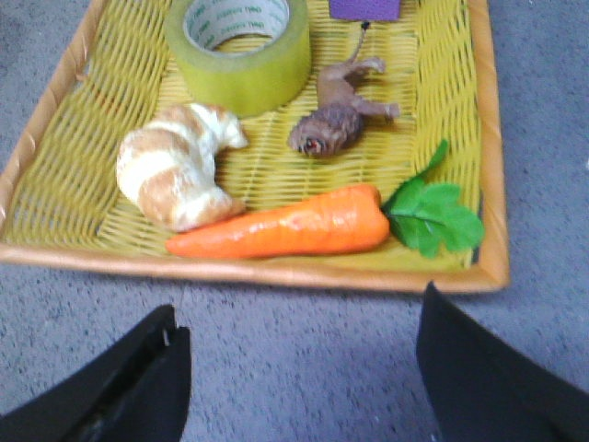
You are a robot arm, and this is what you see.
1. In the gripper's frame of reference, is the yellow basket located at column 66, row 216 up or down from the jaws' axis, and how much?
1.5 inches down
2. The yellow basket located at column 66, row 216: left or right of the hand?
left
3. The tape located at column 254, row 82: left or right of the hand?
left
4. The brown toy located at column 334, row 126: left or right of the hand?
right
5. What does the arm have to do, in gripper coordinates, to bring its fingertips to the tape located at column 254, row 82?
1.3 inches left, then 1.6 inches up, then 9.7 inches forward
